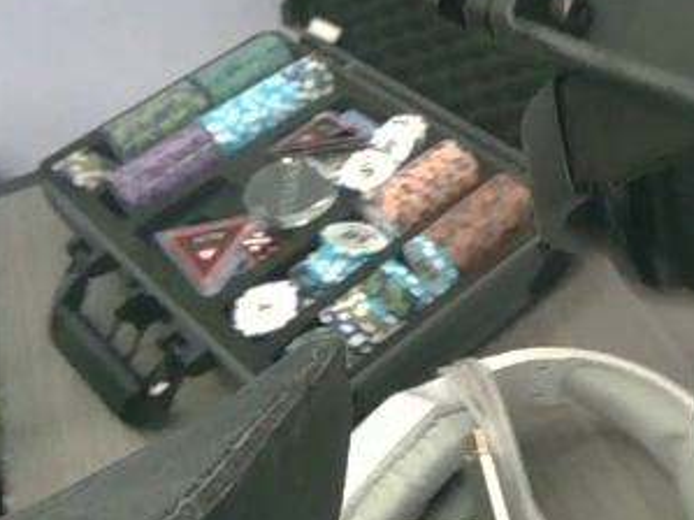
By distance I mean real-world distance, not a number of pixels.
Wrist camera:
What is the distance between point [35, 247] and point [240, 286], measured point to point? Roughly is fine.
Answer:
0.22 metres
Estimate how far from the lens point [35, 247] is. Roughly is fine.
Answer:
0.77 metres
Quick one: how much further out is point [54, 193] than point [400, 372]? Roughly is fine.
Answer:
0.16 metres
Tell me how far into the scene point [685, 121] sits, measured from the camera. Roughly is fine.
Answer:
0.17 metres
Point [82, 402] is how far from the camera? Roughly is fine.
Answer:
0.65 metres
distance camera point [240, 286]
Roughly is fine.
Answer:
0.61 metres
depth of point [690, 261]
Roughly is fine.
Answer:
0.19 metres
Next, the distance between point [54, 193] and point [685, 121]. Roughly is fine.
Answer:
0.60 metres
